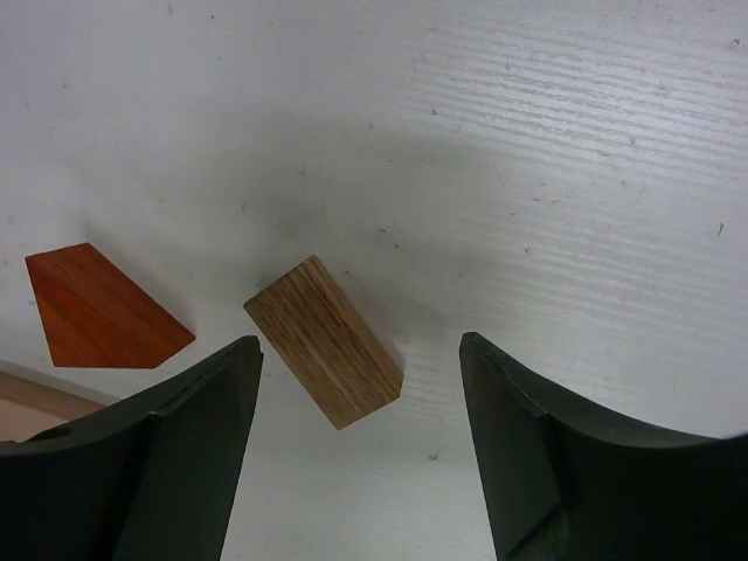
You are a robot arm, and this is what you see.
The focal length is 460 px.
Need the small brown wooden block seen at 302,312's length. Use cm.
5.8
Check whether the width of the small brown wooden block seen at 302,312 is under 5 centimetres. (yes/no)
yes
